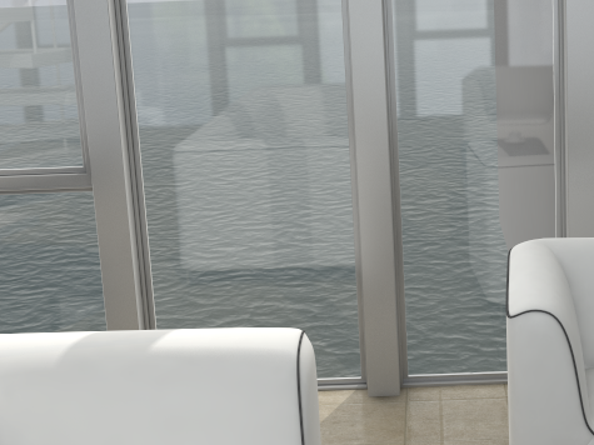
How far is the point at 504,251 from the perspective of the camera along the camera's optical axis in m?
3.95

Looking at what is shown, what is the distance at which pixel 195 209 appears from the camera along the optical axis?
4.03 metres

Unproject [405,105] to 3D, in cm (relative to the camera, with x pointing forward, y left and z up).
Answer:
(386, -38, 41)

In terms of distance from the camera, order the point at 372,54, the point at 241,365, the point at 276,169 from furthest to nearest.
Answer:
the point at 276,169
the point at 372,54
the point at 241,365

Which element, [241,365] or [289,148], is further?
[289,148]

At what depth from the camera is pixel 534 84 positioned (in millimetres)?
3795

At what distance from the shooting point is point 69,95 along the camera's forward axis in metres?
3.99

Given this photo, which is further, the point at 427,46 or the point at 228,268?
the point at 228,268

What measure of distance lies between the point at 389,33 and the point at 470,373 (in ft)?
4.20

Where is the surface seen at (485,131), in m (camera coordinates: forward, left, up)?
(3.85, -0.66, 0.32)

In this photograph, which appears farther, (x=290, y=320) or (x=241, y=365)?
(x=290, y=320)

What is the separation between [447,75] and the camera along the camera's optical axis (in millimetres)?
3824

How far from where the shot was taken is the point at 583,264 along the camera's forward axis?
312 centimetres

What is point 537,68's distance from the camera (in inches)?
149

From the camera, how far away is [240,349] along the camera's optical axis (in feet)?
8.30

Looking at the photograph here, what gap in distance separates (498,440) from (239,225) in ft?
3.93

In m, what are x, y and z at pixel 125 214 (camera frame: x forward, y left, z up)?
(3.95, 0.59, 0.03)

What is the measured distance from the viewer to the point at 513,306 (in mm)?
2696

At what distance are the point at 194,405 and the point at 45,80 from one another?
6.09 ft

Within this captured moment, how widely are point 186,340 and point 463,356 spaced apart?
1.72 meters

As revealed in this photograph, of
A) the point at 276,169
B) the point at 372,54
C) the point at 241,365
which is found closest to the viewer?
the point at 241,365

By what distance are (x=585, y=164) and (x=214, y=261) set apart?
137 cm

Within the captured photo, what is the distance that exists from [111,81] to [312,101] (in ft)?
2.23
